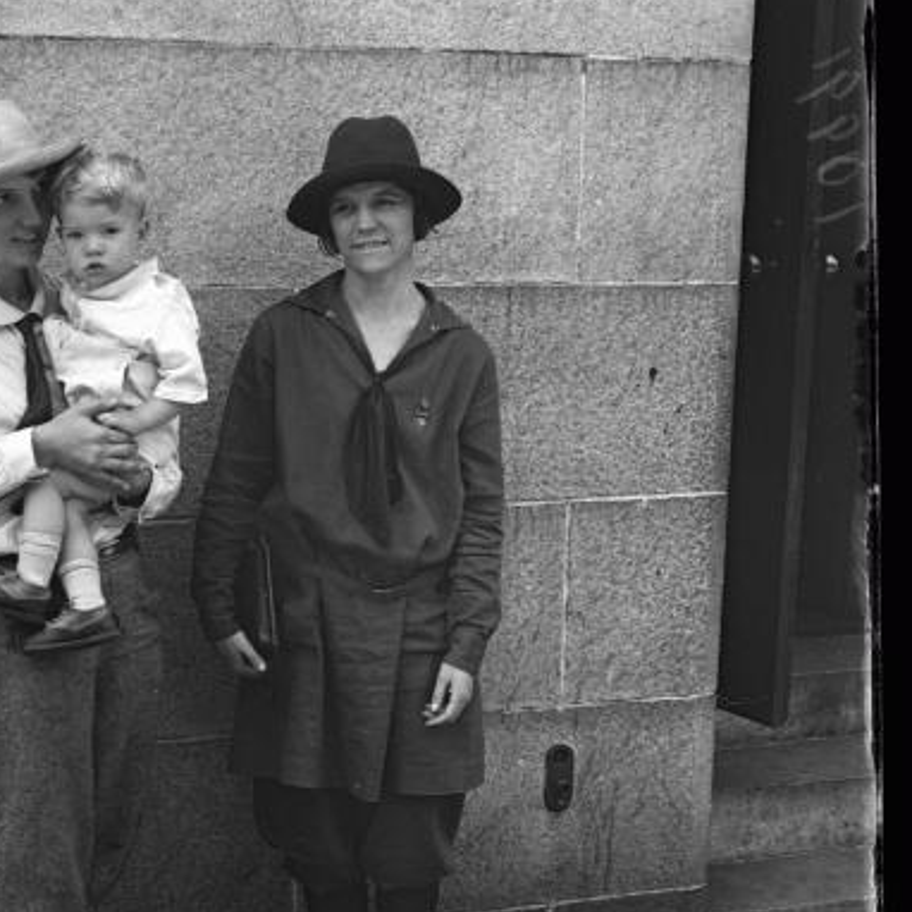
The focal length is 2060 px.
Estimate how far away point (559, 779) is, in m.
4.934
